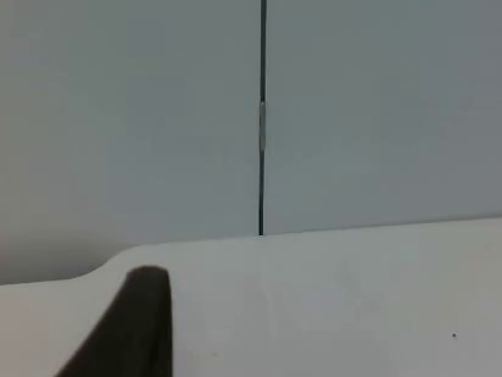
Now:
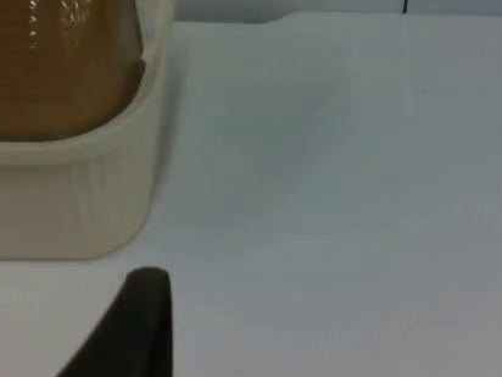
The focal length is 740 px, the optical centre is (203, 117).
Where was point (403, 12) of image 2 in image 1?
[260, 234]
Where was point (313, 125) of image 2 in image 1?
out of view
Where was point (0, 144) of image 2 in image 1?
out of view
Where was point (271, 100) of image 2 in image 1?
out of view
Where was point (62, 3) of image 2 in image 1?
out of view
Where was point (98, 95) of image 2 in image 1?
out of view
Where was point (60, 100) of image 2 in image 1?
out of view
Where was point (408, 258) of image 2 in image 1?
out of view
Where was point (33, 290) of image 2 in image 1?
out of view
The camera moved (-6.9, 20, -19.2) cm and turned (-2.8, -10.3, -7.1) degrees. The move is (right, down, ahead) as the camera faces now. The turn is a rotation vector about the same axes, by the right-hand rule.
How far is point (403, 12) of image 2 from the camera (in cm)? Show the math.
Same point in image 1: (260, 234)
Lens distortion: small
With the camera's turn undone = (260, 234) rotated by (2.8, 10.3, 7.1) degrees = (383, 215)
Shift in y = 215 - 12 = 203 px
Pixels from centre = 215 - 117 = 98 px
Depth = (focal length * move down - pixels from centre * move ahead) / shift = (740 * 20 - 98 * (-19.2)) / 203 = (14800 - (-1881.6)) / 203 = 16681.6 / 203 = 82.2 cm
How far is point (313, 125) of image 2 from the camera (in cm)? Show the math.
Same point in image 1: out of view, so can't triangulate
Estimated depth ~ 68.5 cm
